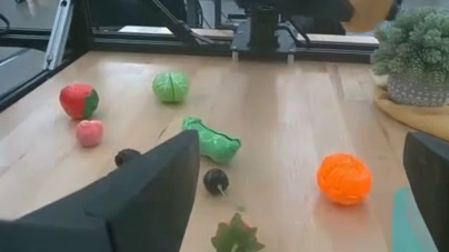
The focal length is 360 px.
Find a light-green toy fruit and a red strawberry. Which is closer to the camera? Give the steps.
Light-green toy fruit: pixel (170, 83), depth ≈ 51.1 cm
Red strawberry: pixel (79, 94), depth ≈ 46.1 cm
Comparison: 46.1 < 51.1
Closer to the camera: red strawberry
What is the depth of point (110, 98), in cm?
53.5
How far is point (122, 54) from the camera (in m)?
0.702
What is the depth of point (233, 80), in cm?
61.3
